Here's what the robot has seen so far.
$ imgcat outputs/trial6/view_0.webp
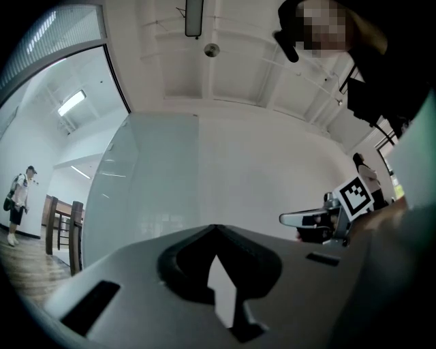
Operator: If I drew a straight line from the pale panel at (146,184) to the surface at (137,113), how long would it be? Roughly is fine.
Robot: 1.0 m
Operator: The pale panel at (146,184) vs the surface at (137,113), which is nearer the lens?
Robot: the pale panel at (146,184)
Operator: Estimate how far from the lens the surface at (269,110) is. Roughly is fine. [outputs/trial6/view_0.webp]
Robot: 2.1 m
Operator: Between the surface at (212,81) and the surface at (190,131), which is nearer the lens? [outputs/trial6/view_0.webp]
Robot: the surface at (190,131)
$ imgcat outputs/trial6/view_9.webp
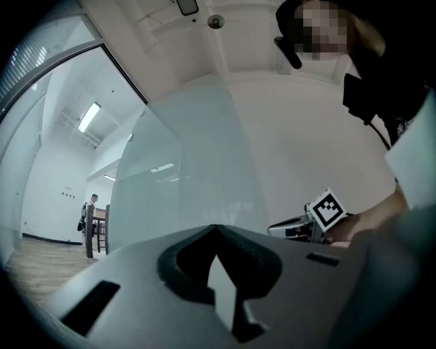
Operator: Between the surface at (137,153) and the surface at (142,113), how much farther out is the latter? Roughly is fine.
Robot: 0.2 m
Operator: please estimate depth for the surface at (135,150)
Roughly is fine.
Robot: 0.7 m
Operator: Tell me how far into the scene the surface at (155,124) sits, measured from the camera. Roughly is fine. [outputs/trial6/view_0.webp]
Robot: 0.9 m
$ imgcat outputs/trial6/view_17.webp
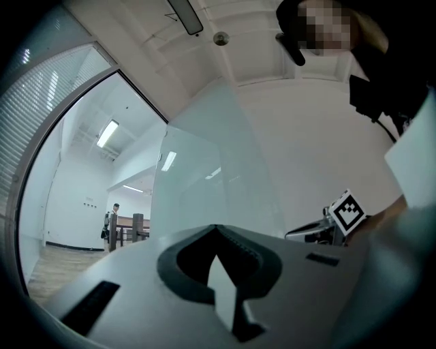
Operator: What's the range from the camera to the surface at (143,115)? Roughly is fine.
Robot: 2.2 m
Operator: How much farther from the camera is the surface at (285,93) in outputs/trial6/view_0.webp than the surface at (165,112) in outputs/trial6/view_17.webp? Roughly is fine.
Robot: 0.7 m
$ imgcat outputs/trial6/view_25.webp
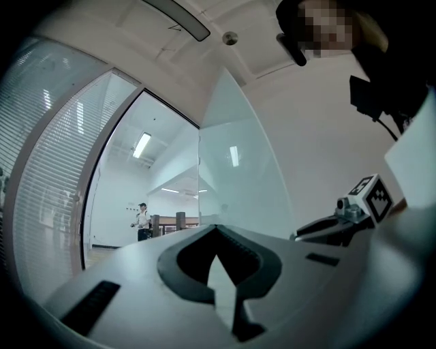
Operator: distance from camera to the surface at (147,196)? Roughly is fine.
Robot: 3.5 m
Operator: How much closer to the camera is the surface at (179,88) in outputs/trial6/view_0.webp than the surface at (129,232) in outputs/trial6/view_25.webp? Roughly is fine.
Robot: 0.9 m
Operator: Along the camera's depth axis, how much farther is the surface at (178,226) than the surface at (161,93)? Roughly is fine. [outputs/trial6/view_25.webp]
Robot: 0.9 m
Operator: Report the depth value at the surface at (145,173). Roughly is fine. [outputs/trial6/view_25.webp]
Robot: 3.7 m
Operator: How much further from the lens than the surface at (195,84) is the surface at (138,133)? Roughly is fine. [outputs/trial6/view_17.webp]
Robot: 0.8 m
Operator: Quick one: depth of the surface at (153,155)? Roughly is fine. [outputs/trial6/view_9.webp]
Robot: 0.6 m
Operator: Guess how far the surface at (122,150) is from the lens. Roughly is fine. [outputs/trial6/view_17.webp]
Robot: 2.8 m
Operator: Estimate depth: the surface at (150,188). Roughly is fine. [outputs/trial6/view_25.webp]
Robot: 3.3 m
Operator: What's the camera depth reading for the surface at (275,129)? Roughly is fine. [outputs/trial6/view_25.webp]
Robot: 0.9 m
